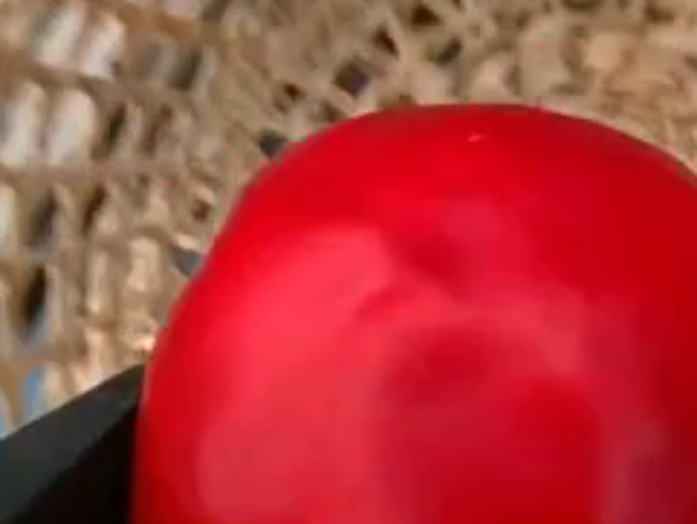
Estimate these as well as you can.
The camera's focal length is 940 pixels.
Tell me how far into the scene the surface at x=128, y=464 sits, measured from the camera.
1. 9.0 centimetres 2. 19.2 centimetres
1.
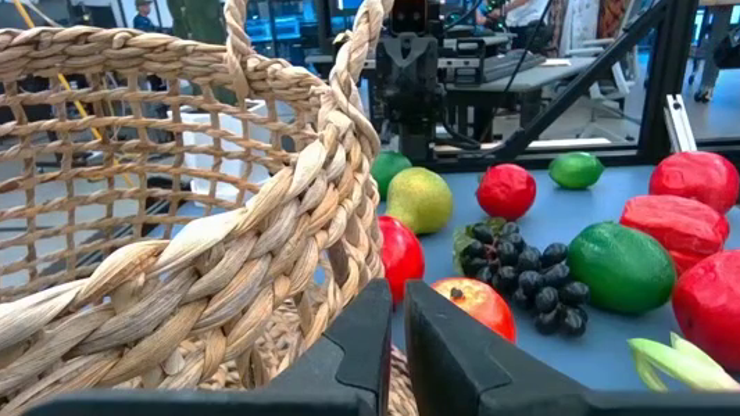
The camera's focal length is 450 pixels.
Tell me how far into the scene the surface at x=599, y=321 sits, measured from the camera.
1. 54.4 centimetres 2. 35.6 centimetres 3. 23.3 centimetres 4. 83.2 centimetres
2.
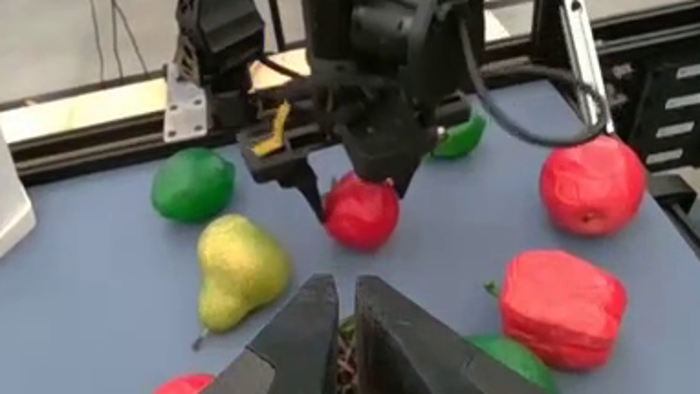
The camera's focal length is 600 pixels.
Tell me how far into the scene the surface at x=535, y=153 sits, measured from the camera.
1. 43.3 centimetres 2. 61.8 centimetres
2.
